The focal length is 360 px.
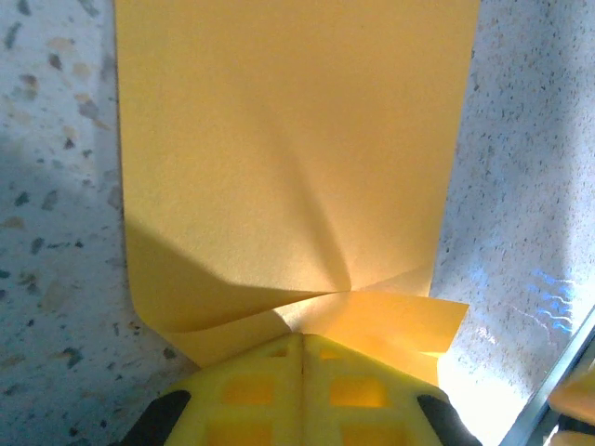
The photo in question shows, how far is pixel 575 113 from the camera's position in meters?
0.203

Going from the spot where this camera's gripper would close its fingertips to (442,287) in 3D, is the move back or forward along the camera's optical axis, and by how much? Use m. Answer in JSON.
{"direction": "forward", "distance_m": 0.048}

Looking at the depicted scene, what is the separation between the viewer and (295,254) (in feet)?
0.287

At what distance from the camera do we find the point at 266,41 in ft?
0.234

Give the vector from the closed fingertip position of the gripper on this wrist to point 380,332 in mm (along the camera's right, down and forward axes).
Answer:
(25, 0, 20)

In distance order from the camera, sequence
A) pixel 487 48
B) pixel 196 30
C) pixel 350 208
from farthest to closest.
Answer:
pixel 487 48 → pixel 350 208 → pixel 196 30

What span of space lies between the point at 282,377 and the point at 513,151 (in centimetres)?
14.7

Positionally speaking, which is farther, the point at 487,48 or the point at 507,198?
the point at 507,198

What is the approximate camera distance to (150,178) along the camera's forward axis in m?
0.063

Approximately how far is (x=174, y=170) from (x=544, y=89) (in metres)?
0.179

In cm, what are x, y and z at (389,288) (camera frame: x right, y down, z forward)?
(2.9, 2.1, 11.5)

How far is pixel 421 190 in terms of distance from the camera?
116 millimetres

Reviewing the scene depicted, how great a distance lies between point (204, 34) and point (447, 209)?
0.102 m

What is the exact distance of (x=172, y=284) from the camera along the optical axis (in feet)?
0.226

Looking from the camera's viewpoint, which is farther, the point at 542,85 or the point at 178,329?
the point at 542,85

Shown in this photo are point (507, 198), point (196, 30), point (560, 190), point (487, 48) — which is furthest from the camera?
point (560, 190)

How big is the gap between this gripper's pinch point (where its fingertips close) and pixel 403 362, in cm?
4.8

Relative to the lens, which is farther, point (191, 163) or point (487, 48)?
point (487, 48)

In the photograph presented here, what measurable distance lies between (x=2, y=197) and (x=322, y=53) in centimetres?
6.6

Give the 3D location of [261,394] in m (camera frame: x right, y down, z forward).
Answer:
(-0.007, 0.035, 0.072)

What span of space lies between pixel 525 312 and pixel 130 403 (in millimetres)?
227

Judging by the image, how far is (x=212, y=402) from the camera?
0.061 meters

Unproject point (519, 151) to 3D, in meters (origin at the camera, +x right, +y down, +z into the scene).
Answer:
(0.101, -0.032, 0.163)

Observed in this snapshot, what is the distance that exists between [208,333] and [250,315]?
0.010 m

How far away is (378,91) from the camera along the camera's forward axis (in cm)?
9.5

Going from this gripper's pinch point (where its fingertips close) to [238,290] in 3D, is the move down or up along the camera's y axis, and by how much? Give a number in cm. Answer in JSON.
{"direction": "up", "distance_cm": 1.9}

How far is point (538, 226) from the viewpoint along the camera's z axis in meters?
0.202
